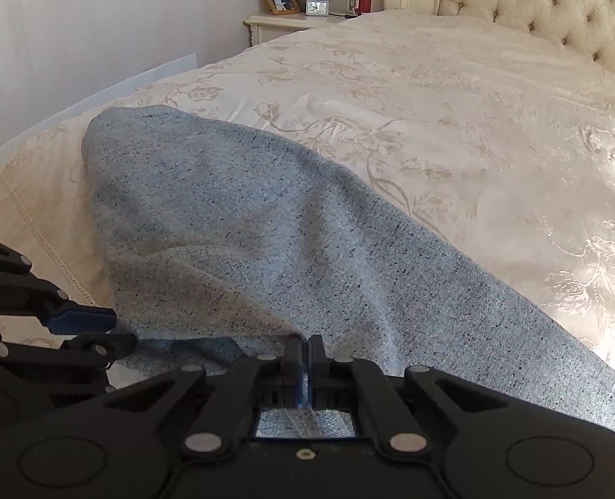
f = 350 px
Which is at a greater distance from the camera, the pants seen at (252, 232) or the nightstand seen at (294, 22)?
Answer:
The nightstand
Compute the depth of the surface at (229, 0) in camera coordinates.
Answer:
127.1 centimeters
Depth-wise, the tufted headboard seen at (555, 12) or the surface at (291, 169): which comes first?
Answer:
The surface at (291, 169)
